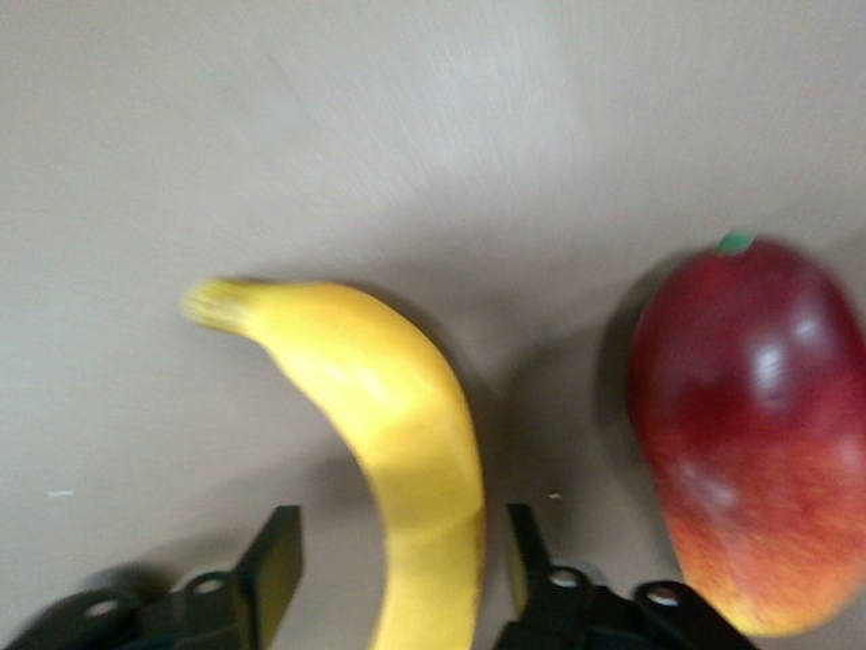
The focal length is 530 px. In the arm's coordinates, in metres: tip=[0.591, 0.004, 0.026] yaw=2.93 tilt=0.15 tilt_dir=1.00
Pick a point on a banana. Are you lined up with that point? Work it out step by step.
Banana: pixel (393, 420)
Where the gripper would land: (404, 529)
Offset right in the picture ≈ -0.002 m
Offset up in the picture ≈ 0.037 m
Picture right, in the arm's axes = (cos(yaw), sin(yaw)) = (cos(2.93), sin(2.93)) = (-0.978, 0.210)
Picture up, in the arm's axes = (-sin(yaw), cos(yaw)) = (-0.210, -0.978)
Move = offset right * picture right + offset up * picture up = -0.002 * (-0.978, 0.210) + 0.037 * (-0.210, -0.978) = (-0.006, -0.037) m
New position = tip + move = (0.591, 0.004) + (-0.006, -0.037) = (0.585, -0.033) m
Length of the move = sqrt((-0.006)^2 + (-0.037)^2) = 0.037 m
Lined up (within 0.02 m)? 0.037 >= 0.02, so no
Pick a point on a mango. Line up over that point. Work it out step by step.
Mango: pixel (751, 434)
Where the gripper would land: (404, 529)
Offset right in the picture ≈ 0.089 m
Offset up in the picture ≈ 0.044 m
Picture right, in the arm's axes = (cos(yaw), sin(yaw)) = (cos(2.93), sin(2.93)) = (-0.978, 0.210)
Picture up, in the arm's axes = (-sin(yaw), cos(yaw)) = (-0.210, -0.978)
Move = offset right * picture right + offset up * picture up = 0.089 * (-0.978, 0.210) + 0.044 * (-0.210, -0.978) = (-0.096, -0.024) m
New position = tip + move = (0.591, 0.004) + (-0.096, -0.024) = (0.495, -0.020) m
Length of the move = sqrt((-0.096)^2 + (-0.024)^2) = 0.099 m
Lined up before the move (within 0.02 m)? 0.099 >= 0.02, so no
